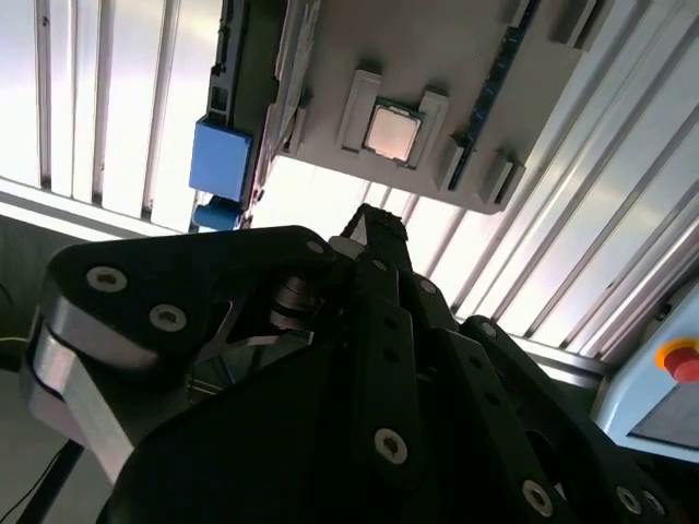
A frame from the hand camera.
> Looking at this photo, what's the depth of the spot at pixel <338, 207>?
Roughly 349 millimetres from the viewpoint.
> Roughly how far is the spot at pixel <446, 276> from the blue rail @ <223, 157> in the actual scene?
Straight line: 261 millimetres.
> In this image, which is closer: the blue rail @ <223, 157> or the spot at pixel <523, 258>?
The blue rail @ <223, 157> is nearer.
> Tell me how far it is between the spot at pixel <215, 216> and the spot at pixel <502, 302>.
Estimated: 300 millimetres.
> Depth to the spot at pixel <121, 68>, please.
297 millimetres.
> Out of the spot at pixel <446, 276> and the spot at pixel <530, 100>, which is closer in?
The spot at pixel <530, 100> is in front.
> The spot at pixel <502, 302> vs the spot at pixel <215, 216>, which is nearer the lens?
It's the spot at pixel <215, 216>.
